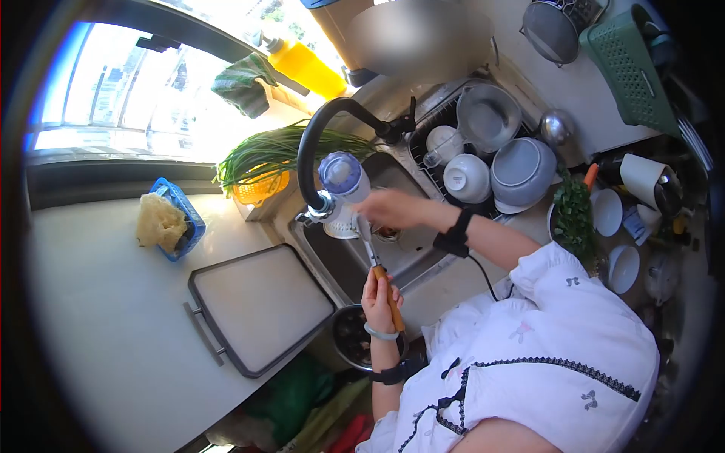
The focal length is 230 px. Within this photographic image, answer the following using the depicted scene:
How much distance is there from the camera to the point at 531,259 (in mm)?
279

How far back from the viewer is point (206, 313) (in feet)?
1.17

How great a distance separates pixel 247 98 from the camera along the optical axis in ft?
1.10

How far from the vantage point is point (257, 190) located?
0.61m

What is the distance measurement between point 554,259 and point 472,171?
0.31 metres

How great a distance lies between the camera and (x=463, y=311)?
43.0 cm

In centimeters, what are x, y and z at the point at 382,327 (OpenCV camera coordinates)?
(2.1, 19.4, 40.0)

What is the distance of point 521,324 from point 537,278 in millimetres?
71

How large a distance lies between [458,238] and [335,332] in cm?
43.0

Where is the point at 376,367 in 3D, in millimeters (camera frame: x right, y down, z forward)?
(10, 279, 384)

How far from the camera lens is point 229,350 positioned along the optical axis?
13.69 inches

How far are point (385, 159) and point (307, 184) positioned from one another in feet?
1.72

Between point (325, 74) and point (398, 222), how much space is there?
35.6cm

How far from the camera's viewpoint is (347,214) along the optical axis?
19.38 inches

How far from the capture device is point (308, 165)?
0.30 m

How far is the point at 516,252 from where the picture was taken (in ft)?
1.05

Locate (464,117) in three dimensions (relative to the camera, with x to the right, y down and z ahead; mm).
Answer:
(237, -267, 512)
